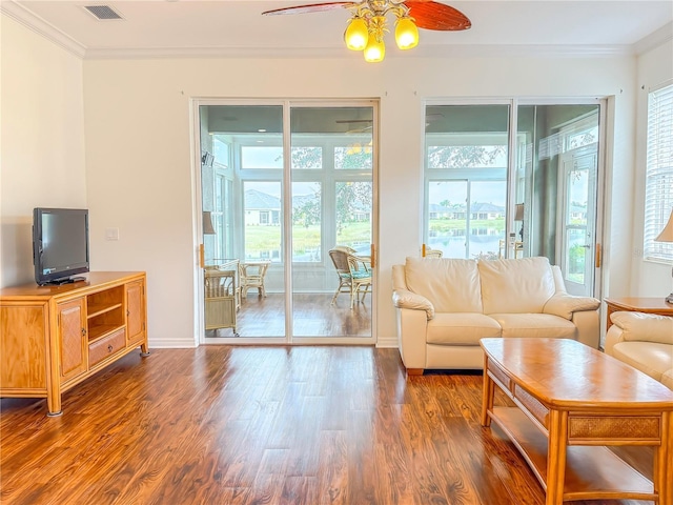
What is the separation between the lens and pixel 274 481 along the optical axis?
2.08 metres

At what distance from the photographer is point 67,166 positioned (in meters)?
3.95

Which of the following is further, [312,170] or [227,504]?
[312,170]

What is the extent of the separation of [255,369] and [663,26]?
186 inches

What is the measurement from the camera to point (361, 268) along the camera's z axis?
443 cm

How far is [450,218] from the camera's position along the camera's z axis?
14.5 feet

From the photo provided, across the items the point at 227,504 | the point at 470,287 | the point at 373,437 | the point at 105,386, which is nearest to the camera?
the point at 227,504

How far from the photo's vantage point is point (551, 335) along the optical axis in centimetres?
343

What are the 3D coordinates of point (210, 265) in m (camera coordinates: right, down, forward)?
(-1.36, 0.14, 4.47)

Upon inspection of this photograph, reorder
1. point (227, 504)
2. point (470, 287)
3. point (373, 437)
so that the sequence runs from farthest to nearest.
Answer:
point (470, 287)
point (373, 437)
point (227, 504)

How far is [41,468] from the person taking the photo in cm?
220

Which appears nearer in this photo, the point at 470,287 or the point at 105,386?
the point at 105,386

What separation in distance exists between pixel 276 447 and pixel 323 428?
1.12 ft

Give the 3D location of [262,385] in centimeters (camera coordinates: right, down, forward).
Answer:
(-59, 107, 330)

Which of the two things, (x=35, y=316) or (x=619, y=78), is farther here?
(x=619, y=78)

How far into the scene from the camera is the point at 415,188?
4270 millimetres

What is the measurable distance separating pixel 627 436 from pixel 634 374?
1.45 ft

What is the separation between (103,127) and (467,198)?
3835 mm

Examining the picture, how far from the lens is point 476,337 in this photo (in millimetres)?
3432

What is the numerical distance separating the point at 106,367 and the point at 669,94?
18.8ft

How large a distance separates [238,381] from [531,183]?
353cm

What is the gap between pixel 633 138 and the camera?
4168 millimetres

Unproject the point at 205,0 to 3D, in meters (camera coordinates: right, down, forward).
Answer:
(-1.02, -1.95, 3.20)
